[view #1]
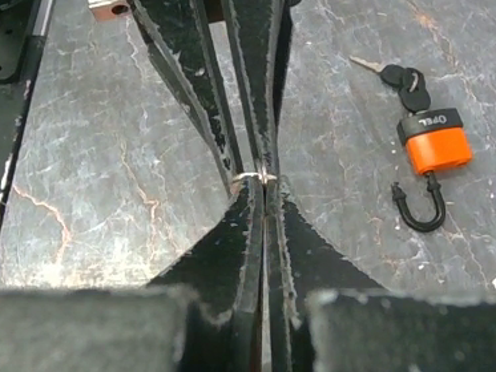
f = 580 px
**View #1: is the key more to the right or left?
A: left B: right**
B

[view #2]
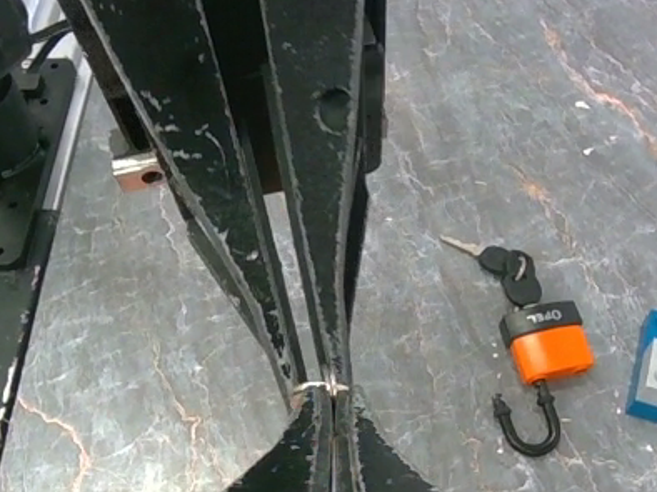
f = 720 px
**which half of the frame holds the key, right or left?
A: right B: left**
A

